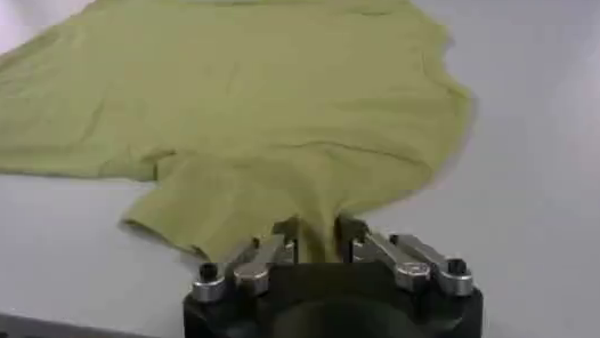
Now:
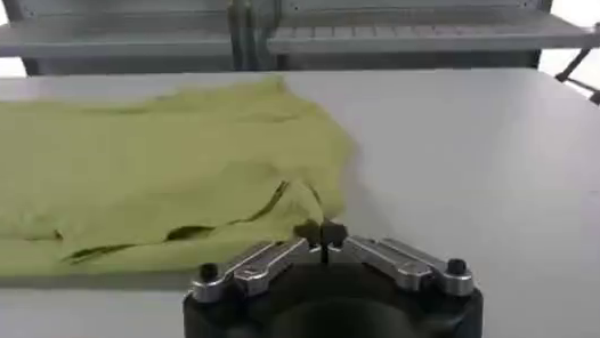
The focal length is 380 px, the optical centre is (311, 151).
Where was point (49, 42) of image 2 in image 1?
out of view
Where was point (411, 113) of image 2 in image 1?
[498, 23]
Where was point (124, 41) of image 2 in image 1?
out of view
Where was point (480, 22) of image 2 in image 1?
out of view
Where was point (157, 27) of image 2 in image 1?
out of view
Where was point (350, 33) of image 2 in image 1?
out of view
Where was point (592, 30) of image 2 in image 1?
out of view
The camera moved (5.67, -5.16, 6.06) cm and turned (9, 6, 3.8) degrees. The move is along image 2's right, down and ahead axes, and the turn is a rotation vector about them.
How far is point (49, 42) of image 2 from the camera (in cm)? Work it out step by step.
In image 1: out of view, so can't triangulate
Depth ~ 107.4 cm
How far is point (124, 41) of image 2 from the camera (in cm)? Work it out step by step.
In image 1: out of view, so can't triangulate
Depth ~ 106.3 cm
